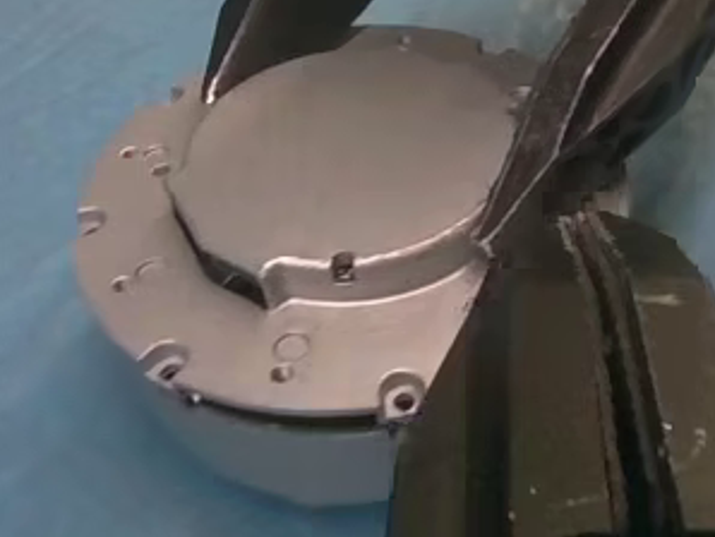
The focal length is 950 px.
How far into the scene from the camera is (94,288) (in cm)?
15.4

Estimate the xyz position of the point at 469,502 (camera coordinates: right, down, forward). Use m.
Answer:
(0.008, 0.016, 0.066)

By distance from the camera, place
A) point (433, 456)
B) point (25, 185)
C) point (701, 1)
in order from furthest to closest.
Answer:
point (25, 185) > point (701, 1) > point (433, 456)

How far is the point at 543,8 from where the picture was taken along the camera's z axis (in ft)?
0.814

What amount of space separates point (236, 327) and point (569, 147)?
0.056 meters

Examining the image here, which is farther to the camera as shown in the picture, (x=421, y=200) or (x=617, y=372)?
(x=421, y=200)

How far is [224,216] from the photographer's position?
0.151 m

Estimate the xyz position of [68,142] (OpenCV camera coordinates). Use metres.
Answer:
(-0.070, -0.031, 0.238)

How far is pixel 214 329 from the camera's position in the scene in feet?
0.478

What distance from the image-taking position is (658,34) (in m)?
0.138

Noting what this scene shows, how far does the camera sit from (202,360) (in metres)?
0.143

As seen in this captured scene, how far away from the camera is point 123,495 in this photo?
0.179m

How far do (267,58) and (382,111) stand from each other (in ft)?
0.091

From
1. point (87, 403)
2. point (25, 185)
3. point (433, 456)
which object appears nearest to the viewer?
point (433, 456)

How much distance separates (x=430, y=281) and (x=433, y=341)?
0.033 ft

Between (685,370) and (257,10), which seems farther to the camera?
(257,10)

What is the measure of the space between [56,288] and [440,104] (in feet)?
0.321

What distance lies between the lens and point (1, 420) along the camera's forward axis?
0.631ft

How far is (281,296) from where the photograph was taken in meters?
0.146

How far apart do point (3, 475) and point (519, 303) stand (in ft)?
0.448

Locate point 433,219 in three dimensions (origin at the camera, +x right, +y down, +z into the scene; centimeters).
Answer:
(1.2, -0.7, 14.4)
